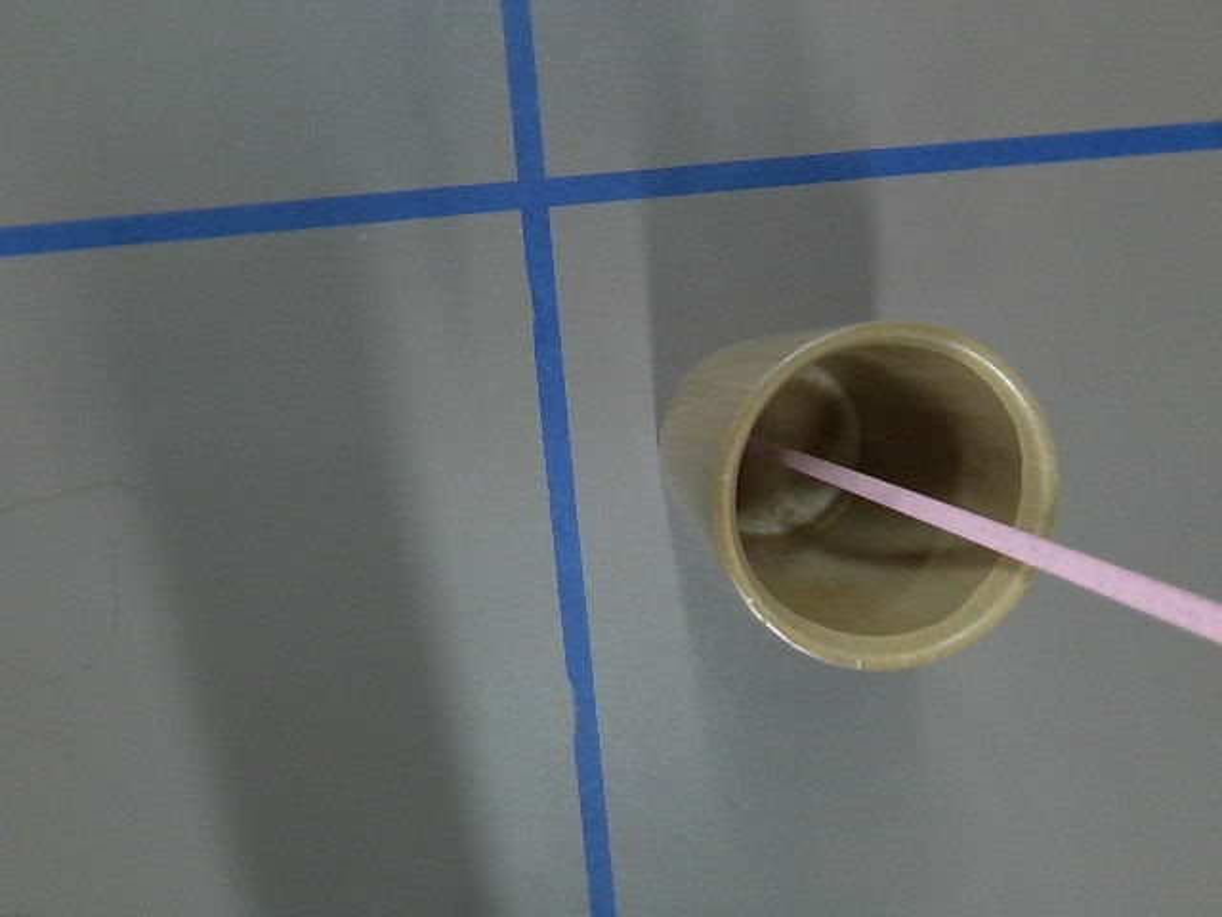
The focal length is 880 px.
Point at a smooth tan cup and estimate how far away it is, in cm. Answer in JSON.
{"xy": [913, 405], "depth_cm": 26.5}
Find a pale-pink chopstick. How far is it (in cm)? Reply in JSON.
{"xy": [1169, 602], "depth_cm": 17.1}
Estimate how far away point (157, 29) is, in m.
0.30
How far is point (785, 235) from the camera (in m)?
0.32
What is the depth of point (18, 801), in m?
0.34
